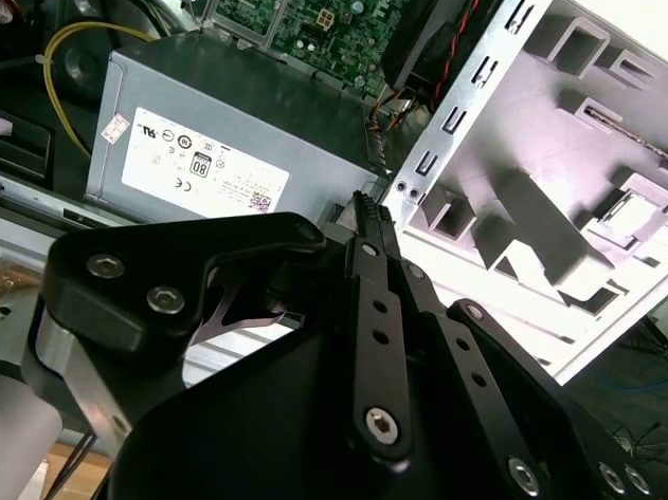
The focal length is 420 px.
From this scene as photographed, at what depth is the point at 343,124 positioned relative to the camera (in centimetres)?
25.6

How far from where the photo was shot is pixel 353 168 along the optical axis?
0.681 feet

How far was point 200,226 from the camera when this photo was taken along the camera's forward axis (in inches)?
3.93

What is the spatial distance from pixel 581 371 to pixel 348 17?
1851 mm

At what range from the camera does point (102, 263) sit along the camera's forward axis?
0.08 m

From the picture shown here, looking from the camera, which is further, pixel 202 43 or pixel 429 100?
pixel 202 43

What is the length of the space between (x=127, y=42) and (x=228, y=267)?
30.6 centimetres

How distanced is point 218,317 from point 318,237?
36mm

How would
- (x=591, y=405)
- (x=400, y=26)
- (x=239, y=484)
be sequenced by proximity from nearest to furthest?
(x=239, y=484), (x=400, y=26), (x=591, y=405)

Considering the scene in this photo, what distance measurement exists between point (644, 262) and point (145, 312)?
1.604 feet

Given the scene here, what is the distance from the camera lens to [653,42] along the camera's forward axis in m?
0.31

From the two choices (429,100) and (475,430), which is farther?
(429,100)

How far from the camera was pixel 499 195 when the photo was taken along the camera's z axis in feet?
1.23

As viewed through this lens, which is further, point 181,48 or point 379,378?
point 181,48

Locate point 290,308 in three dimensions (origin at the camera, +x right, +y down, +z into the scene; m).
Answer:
(-0.012, 0.016, 0.114)

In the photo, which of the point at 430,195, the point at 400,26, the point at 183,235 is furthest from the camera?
the point at 430,195

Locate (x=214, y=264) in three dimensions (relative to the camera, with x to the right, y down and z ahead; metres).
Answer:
(-0.026, 0.003, 0.092)

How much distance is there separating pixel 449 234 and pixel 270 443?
31.9 cm

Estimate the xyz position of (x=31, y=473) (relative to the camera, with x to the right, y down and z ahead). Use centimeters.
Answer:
(-28.6, 21.1, 39.2)

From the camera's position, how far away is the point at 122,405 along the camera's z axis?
68 mm

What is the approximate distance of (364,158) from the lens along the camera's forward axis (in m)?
0.22

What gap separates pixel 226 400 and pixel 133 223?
18.3cm

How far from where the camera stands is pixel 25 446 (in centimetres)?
38.4
